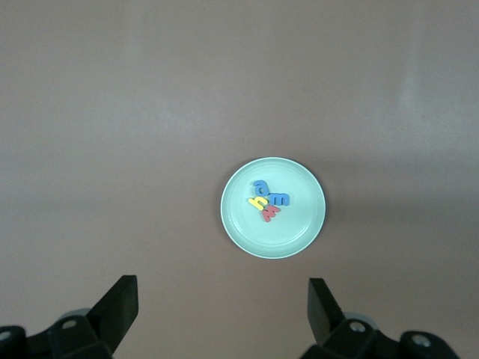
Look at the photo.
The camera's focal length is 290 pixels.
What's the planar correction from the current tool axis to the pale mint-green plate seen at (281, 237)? right: 9.0 cm; down: 8.5 cm
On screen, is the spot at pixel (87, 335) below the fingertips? yes
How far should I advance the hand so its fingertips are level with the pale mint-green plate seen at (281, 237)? 41.6 cm
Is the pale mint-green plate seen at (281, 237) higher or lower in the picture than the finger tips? higher
